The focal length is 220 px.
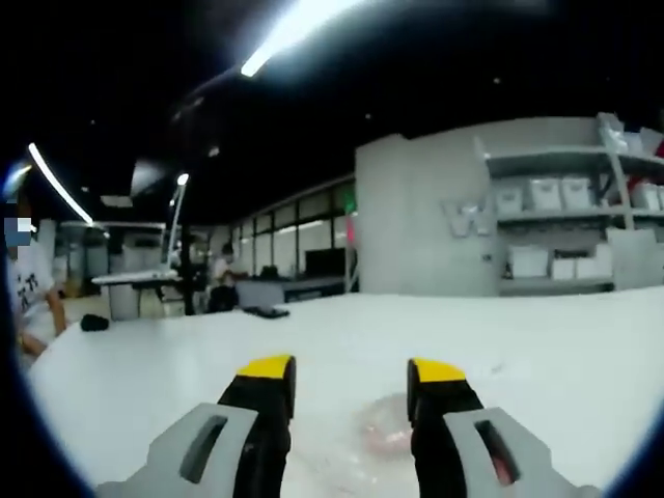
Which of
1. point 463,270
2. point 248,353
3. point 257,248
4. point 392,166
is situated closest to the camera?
point 248,353

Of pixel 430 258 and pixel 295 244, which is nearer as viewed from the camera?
pixel 430 258

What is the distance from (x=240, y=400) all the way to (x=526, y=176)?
2.785 metres

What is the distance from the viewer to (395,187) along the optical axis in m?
2.683

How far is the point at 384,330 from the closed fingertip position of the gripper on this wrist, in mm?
373

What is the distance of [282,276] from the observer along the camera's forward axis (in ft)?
8.485

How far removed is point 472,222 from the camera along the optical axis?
224.3 cm

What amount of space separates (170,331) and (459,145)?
10.151 feet

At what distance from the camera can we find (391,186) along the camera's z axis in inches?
107.02

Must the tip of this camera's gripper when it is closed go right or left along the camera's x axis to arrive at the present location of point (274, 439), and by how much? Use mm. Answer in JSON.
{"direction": "left", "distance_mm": 34}

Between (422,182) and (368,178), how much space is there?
0.756 metres

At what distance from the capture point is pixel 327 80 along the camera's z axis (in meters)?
1.777

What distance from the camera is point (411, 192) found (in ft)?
8.523

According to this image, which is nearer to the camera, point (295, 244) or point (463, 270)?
point (463, 270)

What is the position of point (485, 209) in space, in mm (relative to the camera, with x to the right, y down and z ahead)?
(1606, -581, 2145)

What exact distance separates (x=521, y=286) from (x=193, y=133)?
8.496 ft

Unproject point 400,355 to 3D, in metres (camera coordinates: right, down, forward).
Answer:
(0.089, 0.158, 0.328)

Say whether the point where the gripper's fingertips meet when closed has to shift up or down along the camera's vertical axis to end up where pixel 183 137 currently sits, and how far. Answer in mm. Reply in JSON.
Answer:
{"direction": "up", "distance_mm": 437}

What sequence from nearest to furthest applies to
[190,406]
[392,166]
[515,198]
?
[190,406]
[515,198]
[392,166]

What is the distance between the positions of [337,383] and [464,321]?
38.6 centimetres

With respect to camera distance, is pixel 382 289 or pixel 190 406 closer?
pixel 190 406

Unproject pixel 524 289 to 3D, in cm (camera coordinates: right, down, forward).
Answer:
(177.3, 30.9, 164.9)

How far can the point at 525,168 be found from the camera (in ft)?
5.161

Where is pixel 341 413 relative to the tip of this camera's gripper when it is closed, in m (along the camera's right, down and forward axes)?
(-0.016, 0.100, 0.054)

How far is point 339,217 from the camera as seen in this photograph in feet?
13.199

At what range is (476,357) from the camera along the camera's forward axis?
274mm

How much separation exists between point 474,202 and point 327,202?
276.5cm
